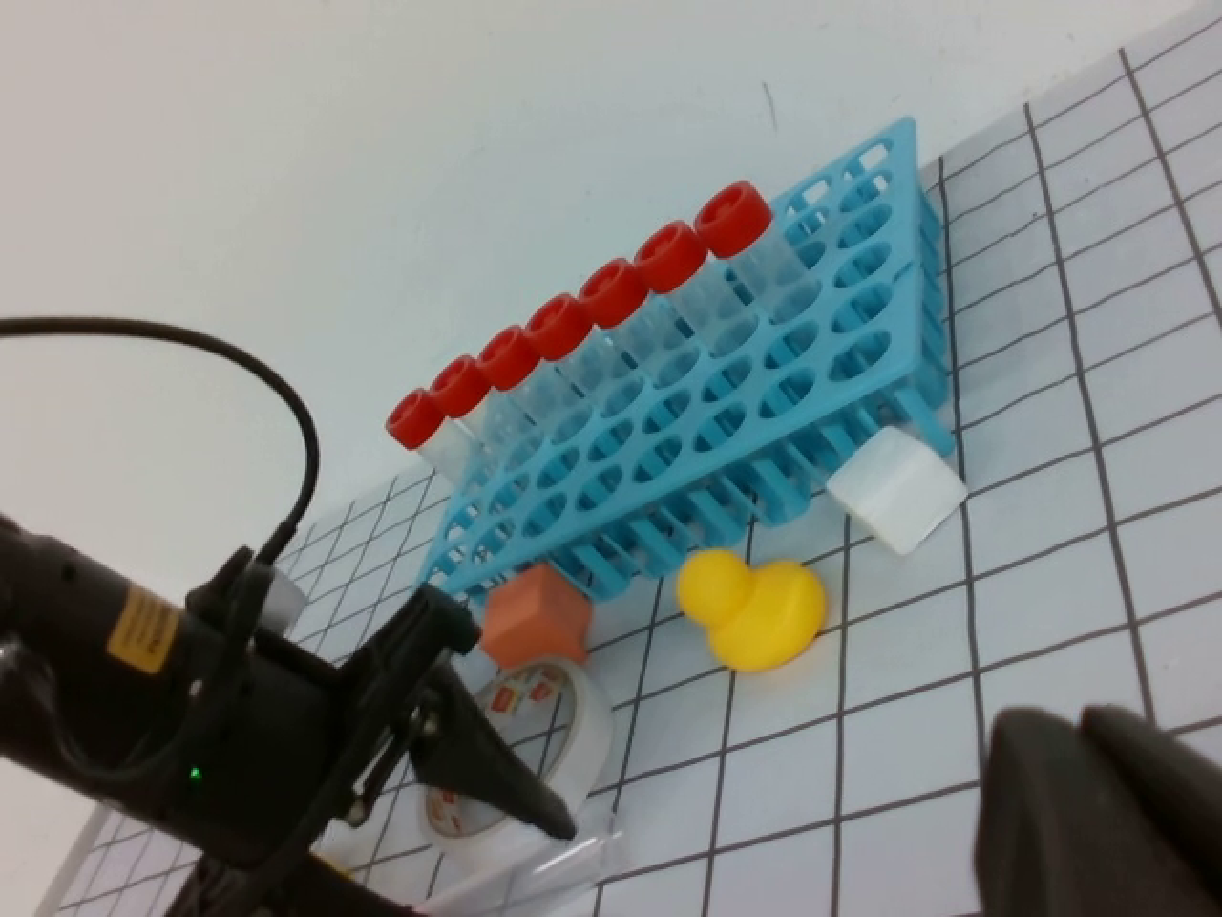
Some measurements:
If the tape roll were moved to the other side of the yellow duck, which way would it travel in the picture, right or left?
A) right
B) left
A
To put a marker next to the red cap located at x=736, y=218 on the side nearest the tape roll, should it go on the left or right of the red cap located at x=736, y=218 in the photo?
A) right
B) left
B
